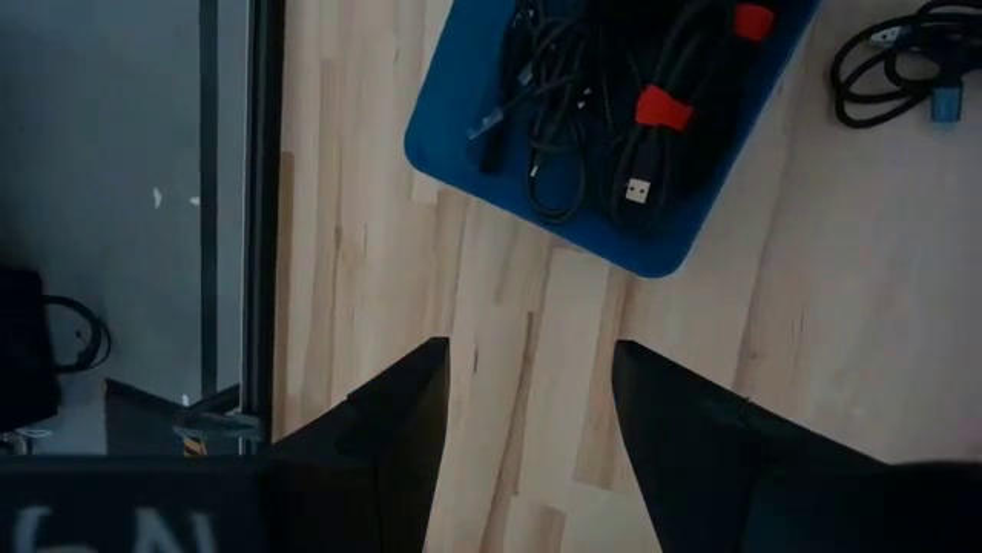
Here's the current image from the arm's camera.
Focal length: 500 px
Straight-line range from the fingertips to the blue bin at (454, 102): 26 centimeters.
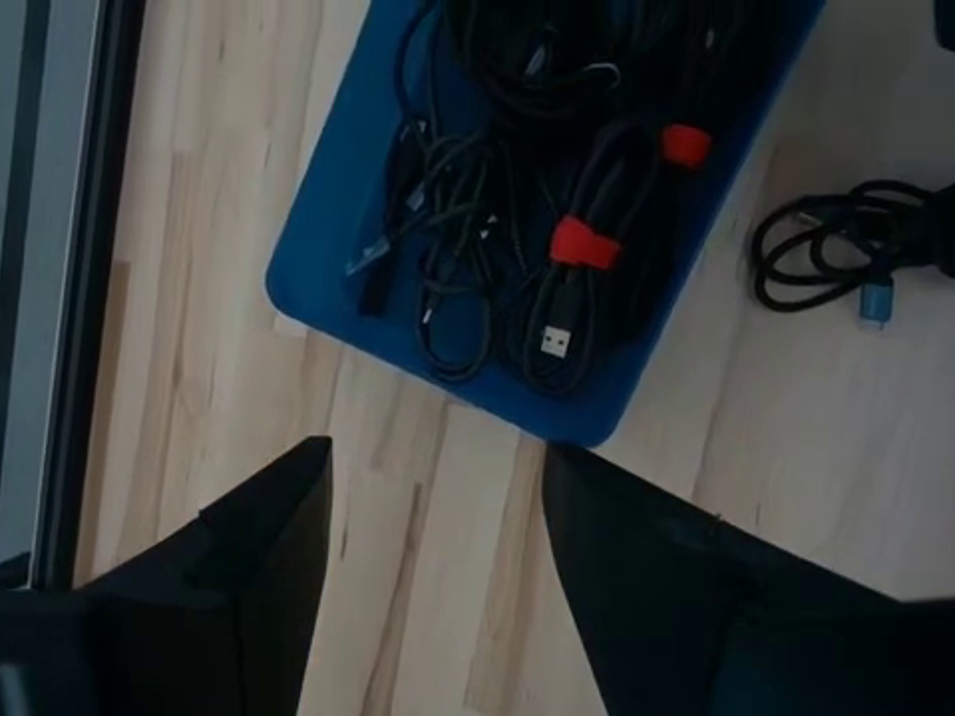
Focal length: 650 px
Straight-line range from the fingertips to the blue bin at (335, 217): 26 centimeters.
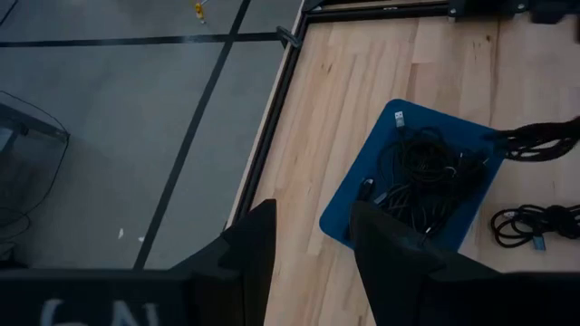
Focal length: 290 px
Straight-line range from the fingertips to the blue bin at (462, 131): 44 centimeters.
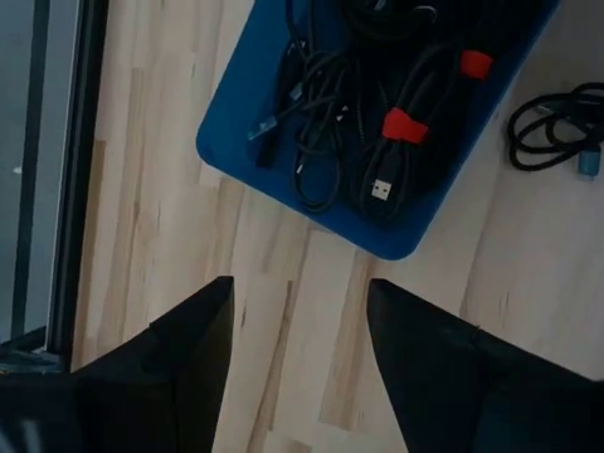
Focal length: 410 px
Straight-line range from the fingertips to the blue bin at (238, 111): 26 centimeters.
